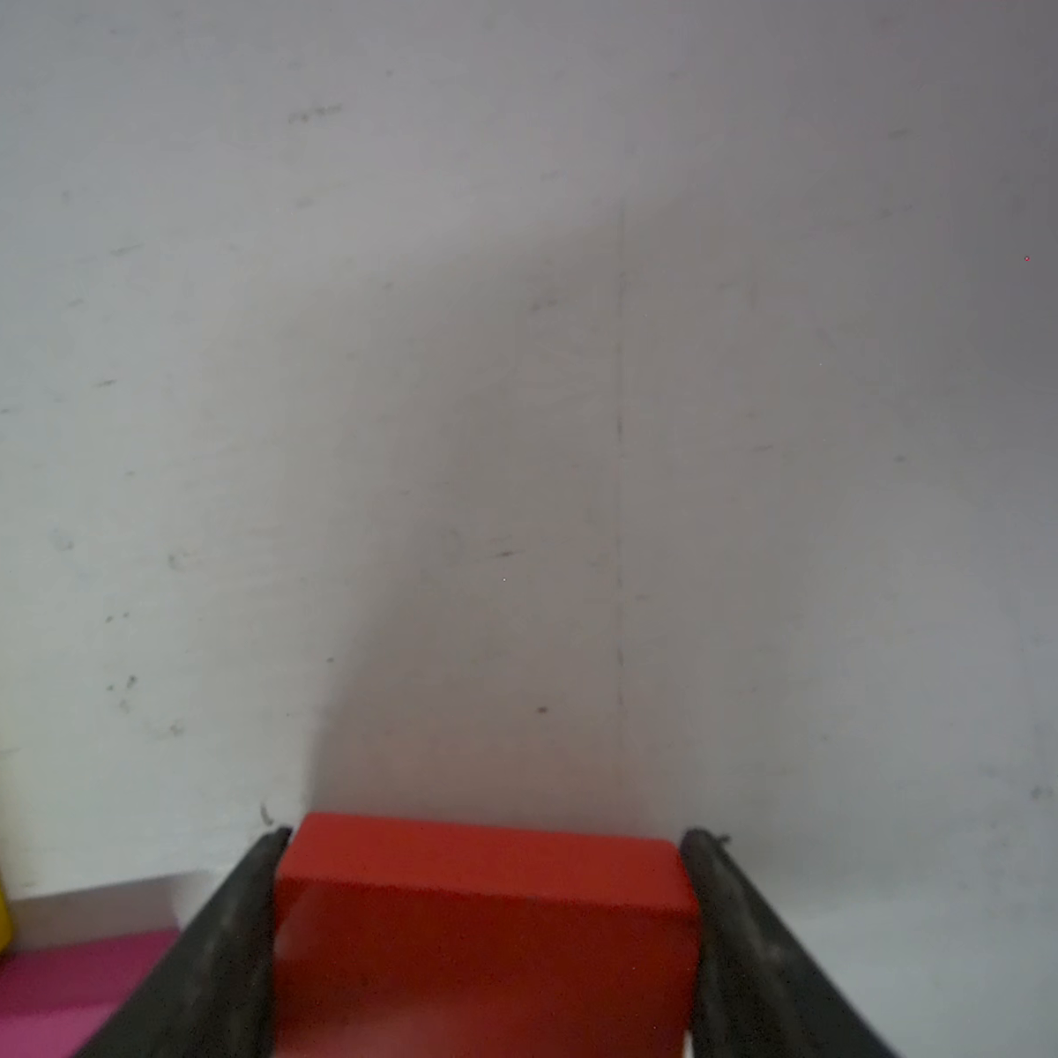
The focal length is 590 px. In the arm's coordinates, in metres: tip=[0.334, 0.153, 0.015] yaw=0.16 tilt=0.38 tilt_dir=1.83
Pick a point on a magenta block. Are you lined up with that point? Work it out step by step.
Magenta block: pixel (35, 994)
Where the gripper would land: (500, 869)
Gap right in the image ≈ -0.076 m
Gap up in the image ≈ -0.022 m
Image right, in the arm's axes = (cos(yaw), sin(yaw)) = (cos(0.16), sin(0.16)) = (0.987, 0.159)
Image up, in the arm's axes = (-sin(yaw), cos(yaw)) = (-0.159, 0.987)
Move = gap right × image right + gap up × image up = -0.076 × (0.987, 0.159) + (-0.022) × (-0.159, 0.987) = (-0.072, -0.034) m
Goal = tip + move = (0.334, 0.153) + (-0.072, -0.034) = (0.262, 0.119) m
Length of the move = √((-0.072)² + (-0.034)²) = 0.080 m
Lined up (within 0.02 m)? 0.080 ≥ 0.02, so no
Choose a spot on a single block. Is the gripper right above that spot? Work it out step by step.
Single block: pixel (485, 914)
Where the gripper would land: (500, 869)
Gap right in the image ≈ -0.002 m
Gap up in the image ≈ 0.002 m
Image right, in the arm's axes = (cos(yaw), sin(yaw)) = (cos(0.16), sin(0.16)) = (0.987, 0.159)
Image up, in the arm's axes = (-sin(yaw), cos(yaw)) = (-0.159, 0.987)
Move = gap right × image right + gap up × image up = -0.002 × (0.987, 0.159) + 0.002 × (-0.159, 0.987) = (-0.002, 0.002) m
Goal = tip + move = (0.334, 0.153) + (-0.002, 0.002) = (0.332, 0.155) m
Length of the move = √((-0.002)² + 0.002²) = 0.003 m
Lined up (within 0.02 m)? 0.003 < 0.02, so yes
